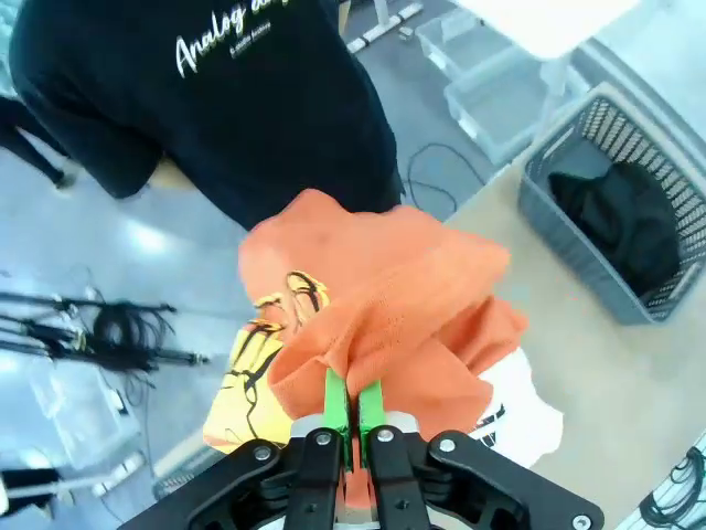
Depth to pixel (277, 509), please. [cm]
Approximately 9.4 cm.
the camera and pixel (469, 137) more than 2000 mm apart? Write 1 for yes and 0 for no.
0
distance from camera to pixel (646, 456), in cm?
Close to 46.5 cm.
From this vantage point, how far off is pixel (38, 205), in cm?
Around 227.8 cm.
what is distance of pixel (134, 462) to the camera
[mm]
Around 1591 mm.
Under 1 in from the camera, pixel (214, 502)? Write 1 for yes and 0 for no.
0
